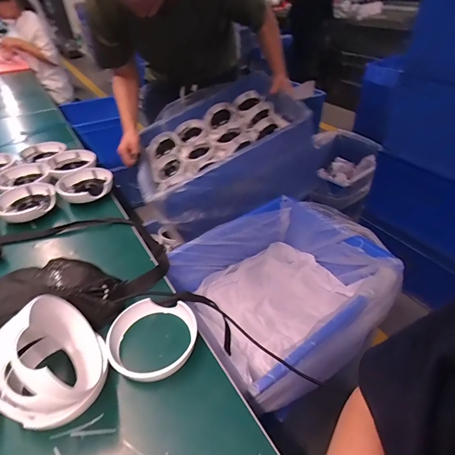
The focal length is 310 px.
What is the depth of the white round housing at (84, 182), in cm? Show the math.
Opposite edges: (56, 192), (113, 175)
True span: about 13.7 cm
Apparent span = sqrt((113 - 56)^2 + (192 - 175)^2) = 59 px
Depth = focal length * true span / apparent span = 310 * 13.7 / 59 = 72.0 cm
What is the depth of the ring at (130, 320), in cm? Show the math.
Opposite edges: (105, 340), (196, 340)
True span: about 12.4 cm
Apparent span = 196 - 105 = 91 px
Depth = focal length * true span / apparent span = 310 * 12.4 / 91 = 42.2 cm
